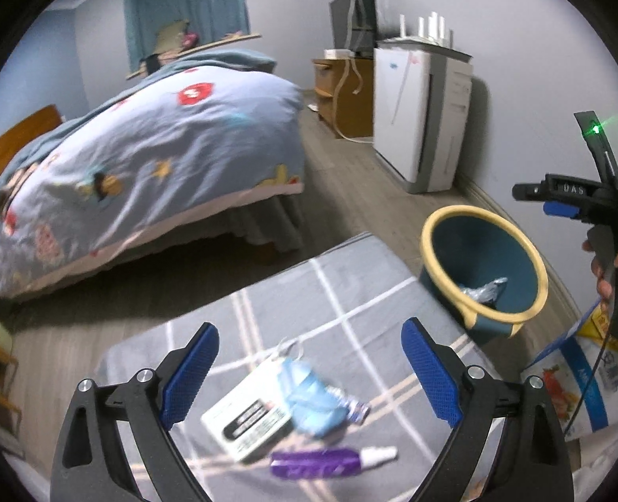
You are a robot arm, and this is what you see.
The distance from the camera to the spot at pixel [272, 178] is 40.9 cm.
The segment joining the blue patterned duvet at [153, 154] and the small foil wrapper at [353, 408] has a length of 53.8 cm.
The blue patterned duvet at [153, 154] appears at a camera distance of 38.7 cm.
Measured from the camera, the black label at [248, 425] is 20.7 cm away.
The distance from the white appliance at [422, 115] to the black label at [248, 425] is 91.7 cm.
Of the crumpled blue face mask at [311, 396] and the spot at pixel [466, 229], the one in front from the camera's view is the crumpled blue face mask at [311, 396].
